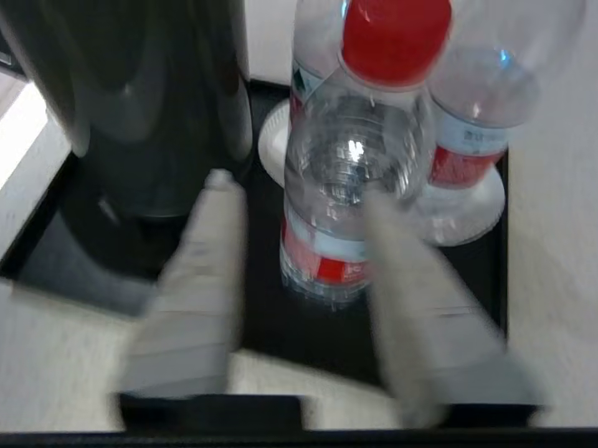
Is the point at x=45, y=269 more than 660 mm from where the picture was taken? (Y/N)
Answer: N
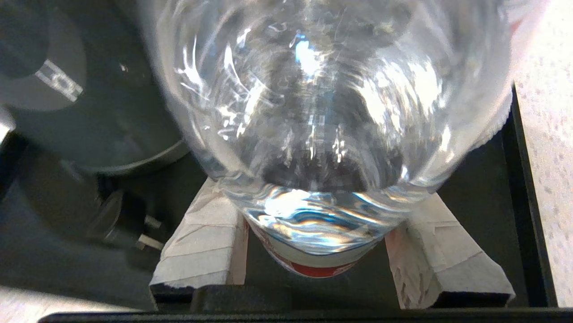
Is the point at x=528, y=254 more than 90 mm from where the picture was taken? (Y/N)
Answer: Y
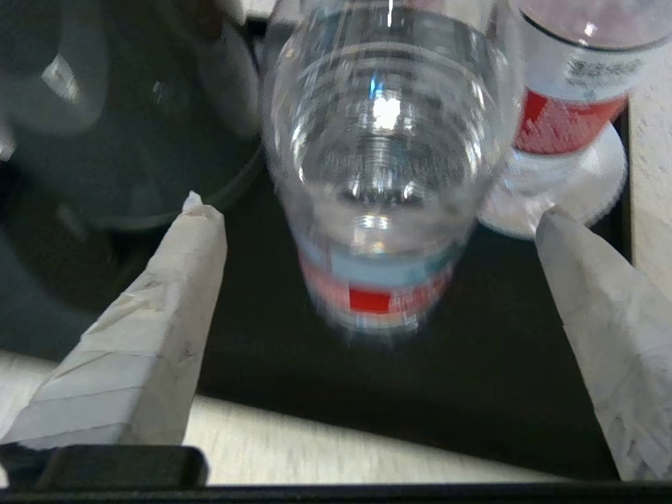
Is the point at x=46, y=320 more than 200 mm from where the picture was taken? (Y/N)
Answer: Y
